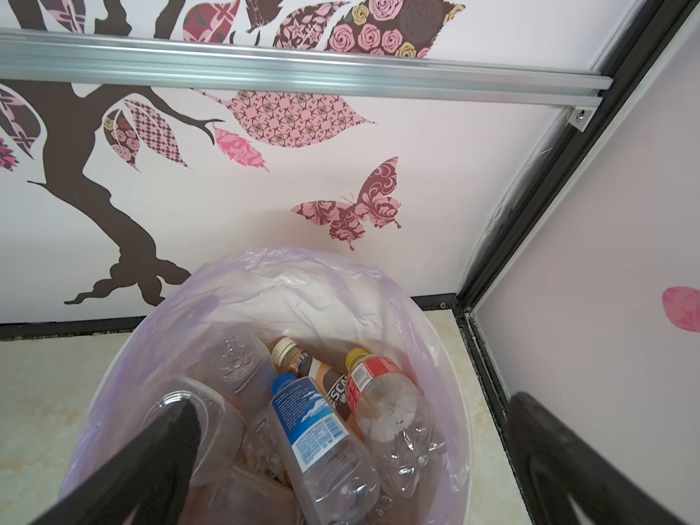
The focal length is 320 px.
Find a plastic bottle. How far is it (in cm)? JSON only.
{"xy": [334, 476], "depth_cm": 23.3}
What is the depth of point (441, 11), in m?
0.319
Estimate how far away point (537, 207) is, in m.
0.486
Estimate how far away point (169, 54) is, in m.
0.278
